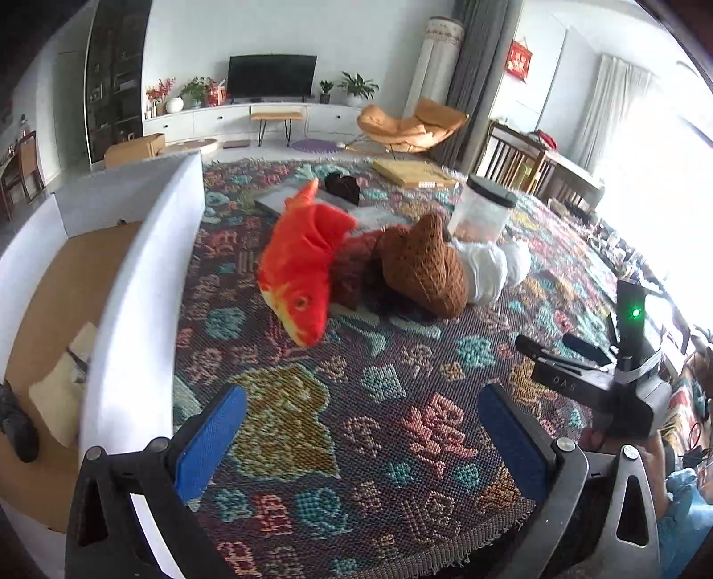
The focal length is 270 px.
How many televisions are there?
One
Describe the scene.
A table covered with a patterned cloth holds a red fish-shaped item, a brown textured item, something white and a clear jar with a dark lid. A white-walled box stands on the left, and black grippers reach in from the bottom and right. Behind the table is a bright living room with a TV, plants and a tan lounge chair.
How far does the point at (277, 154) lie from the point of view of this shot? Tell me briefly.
Approximately 195.9 cm.
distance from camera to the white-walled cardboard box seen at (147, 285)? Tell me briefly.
15.9 cm or so.
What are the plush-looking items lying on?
A dark, colorful patterned woven cloth
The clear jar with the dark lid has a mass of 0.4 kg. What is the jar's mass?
The jar's mass is 0.4 kg.
